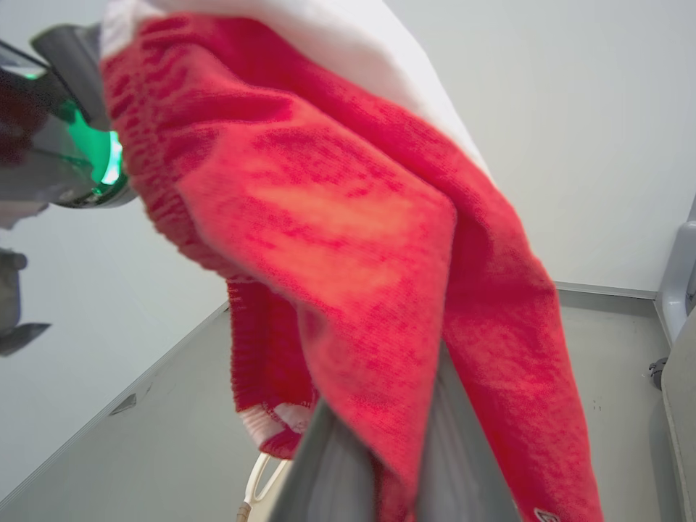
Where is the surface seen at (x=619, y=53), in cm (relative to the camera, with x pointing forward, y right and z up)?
(47.7, 40.1, 30.9)

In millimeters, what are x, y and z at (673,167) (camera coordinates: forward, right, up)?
(513, 522, 152)

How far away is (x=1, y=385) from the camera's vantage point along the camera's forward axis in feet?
1.713

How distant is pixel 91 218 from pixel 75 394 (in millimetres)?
289

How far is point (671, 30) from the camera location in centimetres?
43.6

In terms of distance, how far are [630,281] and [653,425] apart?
0.269 m

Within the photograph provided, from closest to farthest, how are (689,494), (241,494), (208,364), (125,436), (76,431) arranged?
(689,494) < (241,494) < (76,431) < (125,436) < (208,364)

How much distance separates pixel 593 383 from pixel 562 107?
0.469m

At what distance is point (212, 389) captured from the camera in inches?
29.71

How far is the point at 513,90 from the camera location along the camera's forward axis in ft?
1.860

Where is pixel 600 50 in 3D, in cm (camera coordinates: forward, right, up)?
(48.7, 37.7, 31.7)

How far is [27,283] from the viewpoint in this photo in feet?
1.764

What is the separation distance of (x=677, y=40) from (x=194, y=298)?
94.6cm

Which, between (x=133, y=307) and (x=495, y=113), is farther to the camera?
(x=133, y=307)

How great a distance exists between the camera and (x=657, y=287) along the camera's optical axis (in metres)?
0.613

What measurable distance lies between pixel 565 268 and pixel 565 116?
29.6 cm

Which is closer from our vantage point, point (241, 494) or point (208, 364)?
point (241, 494)

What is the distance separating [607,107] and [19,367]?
0.972 meters

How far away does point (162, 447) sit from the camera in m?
0.658

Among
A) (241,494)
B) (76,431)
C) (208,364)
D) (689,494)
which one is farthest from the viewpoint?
(208,364)

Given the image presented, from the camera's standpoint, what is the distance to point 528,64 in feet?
1.766

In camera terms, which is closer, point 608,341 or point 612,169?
point 612,169

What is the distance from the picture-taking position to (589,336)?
25.76 inches
